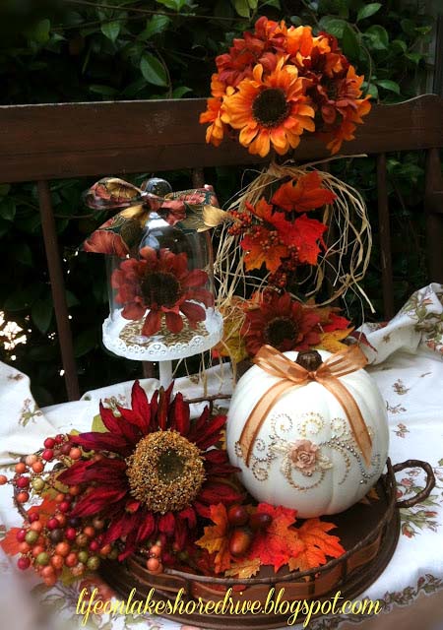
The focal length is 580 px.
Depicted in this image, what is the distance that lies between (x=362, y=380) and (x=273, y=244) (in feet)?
0.75

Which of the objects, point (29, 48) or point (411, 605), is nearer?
point (411, 605)

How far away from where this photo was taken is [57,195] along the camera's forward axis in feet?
3.16

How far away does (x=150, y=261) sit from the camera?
547 mm

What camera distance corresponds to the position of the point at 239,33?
102 cm

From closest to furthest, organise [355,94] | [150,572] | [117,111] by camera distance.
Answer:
[150,572]
[355,94]
[117,111]

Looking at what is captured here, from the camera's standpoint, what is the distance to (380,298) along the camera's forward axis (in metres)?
1.28

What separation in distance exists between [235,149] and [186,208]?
379mm

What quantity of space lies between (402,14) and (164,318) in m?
1.02

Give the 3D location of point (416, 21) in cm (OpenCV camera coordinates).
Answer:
(42, -63, 124)

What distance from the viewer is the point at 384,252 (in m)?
1.05

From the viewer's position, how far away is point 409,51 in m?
1.22

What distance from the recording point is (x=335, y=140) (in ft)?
2.31

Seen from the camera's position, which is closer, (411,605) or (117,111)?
(411,605)

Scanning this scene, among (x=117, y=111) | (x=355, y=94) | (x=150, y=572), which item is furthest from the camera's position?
(x=117, y=111)

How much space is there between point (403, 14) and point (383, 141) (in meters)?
0.40

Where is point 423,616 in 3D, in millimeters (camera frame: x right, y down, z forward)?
(193, 288, 550)

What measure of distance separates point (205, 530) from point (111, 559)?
0.31 ft

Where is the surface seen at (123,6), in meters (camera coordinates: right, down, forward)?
(-0.16, -0.50, 0.93)

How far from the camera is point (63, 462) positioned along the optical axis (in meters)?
0.56

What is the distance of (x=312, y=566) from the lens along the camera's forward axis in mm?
489

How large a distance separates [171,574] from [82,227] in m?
0.66

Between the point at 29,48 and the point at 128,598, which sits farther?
the point at 29,48
